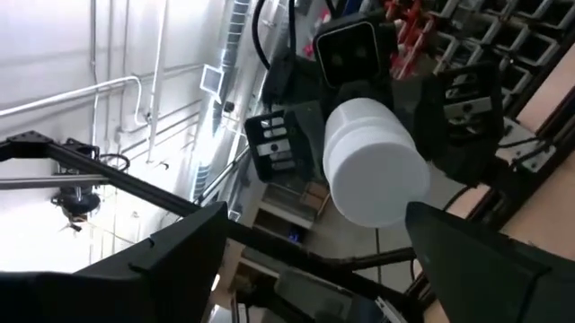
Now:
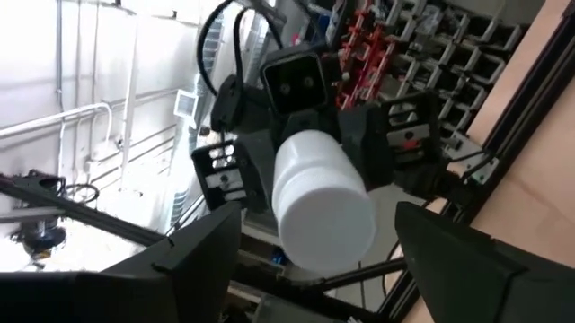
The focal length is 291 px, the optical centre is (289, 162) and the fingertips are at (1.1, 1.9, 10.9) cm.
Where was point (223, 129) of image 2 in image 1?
[273, 101]
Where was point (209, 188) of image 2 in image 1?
[260, 157]
